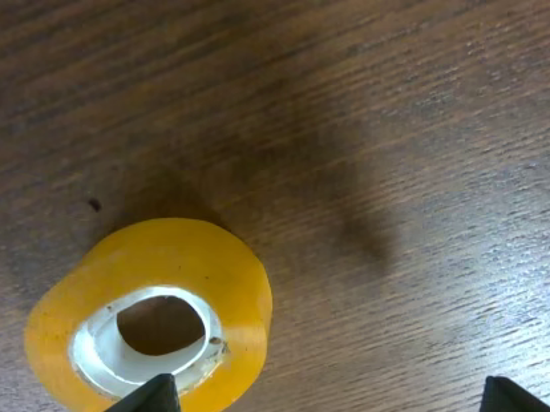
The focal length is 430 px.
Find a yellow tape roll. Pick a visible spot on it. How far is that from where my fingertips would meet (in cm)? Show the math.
Where the fingertips would meet: at (332, 396), depth ≈ 9.5 cm
Yellow tape roll: at (180, 258), depth ≈ 9.6 cm
Forward = object depth − fingertip depth = 9.6 − 9.5 = 0.1 cm
Right of the fingertips ≈ -3.4 cm
Down from the fingertips ≈ -3.0 cm
Total distance = √(forward² + right² + down²) = √(0.1² + (-3.4)² + (-3.0)²) = 4.5 cm
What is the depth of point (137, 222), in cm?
11.0
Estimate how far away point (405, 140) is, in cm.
10.6
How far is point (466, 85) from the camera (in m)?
0.102
